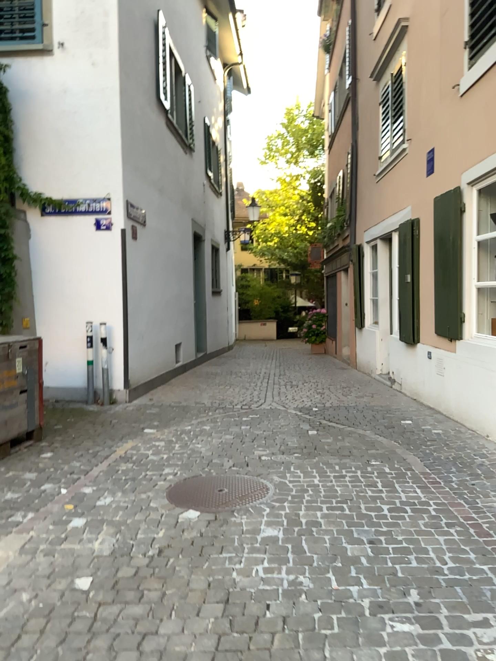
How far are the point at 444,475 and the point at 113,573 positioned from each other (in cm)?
241

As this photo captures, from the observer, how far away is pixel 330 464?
4219 millimetres

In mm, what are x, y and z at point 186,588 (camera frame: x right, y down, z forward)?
(-268, 1169, 2439)

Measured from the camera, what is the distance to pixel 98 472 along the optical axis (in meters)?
4.10

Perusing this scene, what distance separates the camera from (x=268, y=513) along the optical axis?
10.7 ft

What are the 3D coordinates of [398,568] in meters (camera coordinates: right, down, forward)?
(0.69, 1.12, 2.54)

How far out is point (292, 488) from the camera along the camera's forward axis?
12.1ft

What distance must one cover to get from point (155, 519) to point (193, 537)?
36 centimetres

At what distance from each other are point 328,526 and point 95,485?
169 cm

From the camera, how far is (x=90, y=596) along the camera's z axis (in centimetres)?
241

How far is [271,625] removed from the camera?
2131 mm

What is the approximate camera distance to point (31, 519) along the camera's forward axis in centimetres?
329

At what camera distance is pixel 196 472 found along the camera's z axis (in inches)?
160

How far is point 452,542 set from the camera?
9.25 ft

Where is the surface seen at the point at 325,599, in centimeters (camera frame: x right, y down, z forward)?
(32, 114, 229)
